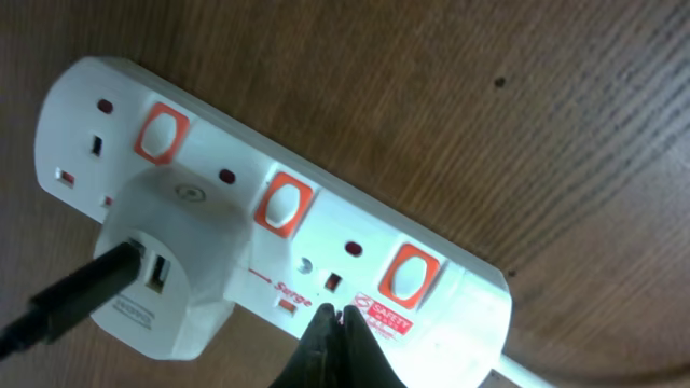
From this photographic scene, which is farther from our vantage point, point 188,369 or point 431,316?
point 188,369

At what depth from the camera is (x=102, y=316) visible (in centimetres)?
12.2

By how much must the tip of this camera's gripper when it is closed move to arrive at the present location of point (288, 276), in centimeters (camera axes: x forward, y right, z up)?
(4.4, -2.1, 0.2)

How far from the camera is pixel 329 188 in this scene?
0.133m

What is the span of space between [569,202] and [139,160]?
16.8 centimetres

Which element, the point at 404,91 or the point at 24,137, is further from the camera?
the point at 24,137

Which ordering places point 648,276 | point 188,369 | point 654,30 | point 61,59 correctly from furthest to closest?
point 188,369
point 61,59
point 648,276
point 654,30

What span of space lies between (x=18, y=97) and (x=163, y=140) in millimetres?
105

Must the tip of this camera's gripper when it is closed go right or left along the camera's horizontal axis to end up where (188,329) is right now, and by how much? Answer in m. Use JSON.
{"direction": "left", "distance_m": 0.051}

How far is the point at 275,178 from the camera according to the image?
13.1cm

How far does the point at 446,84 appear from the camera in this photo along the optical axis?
0.130 m

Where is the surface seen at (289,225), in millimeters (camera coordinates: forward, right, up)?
(132, -20, -12)

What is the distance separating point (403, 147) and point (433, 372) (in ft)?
0.296

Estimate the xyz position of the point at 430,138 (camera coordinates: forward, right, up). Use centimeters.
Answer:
(13.7, 3.5, 2.1)

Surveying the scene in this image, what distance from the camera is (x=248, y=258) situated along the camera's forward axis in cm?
13.6

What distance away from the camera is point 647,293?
0.137 metres

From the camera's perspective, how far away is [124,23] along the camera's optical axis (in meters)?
0.149

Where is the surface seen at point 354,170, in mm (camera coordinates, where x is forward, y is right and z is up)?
(148, 5, 9)

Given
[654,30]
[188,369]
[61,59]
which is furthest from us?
[188,369]

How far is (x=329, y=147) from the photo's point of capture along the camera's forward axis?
0.481 feet

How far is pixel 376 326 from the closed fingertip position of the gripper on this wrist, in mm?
48

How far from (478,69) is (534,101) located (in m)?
0.023

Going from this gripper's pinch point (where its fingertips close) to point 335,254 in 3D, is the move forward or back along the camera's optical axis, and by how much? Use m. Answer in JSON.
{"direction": "forward", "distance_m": 0.038}

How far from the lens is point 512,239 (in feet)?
0.466

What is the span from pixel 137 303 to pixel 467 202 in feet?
0.413

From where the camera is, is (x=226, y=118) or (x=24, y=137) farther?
(x=24, y=137)
